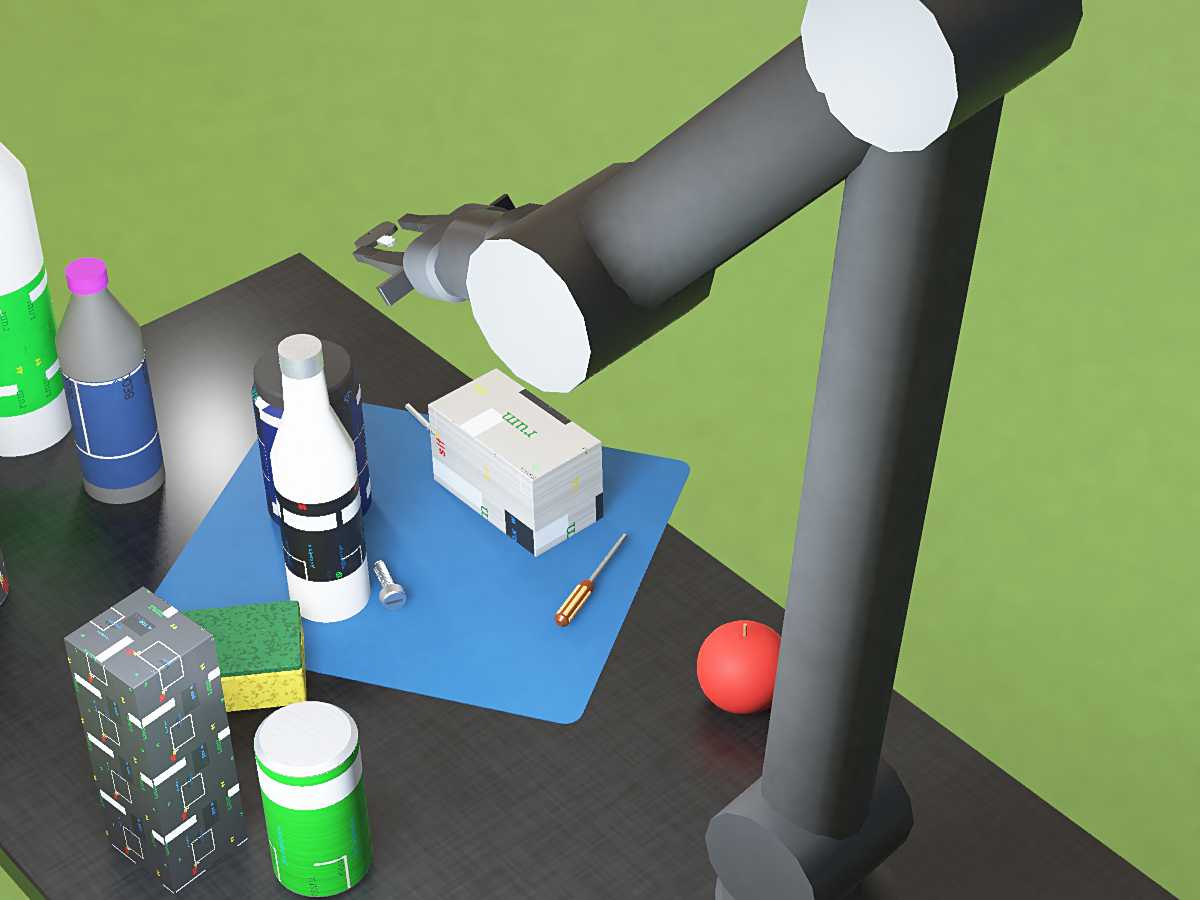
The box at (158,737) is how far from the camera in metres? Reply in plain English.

The depth of the box at (158,737) is 1.54 m.

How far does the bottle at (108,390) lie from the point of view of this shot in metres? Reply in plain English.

In camera coordinates, the bottle at (108,390) has a depth of 1.86 m.

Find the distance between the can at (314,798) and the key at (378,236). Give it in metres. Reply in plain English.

The real-world distance between the can at (314,798) and the key at (378,236) is approximately 0.36 m.

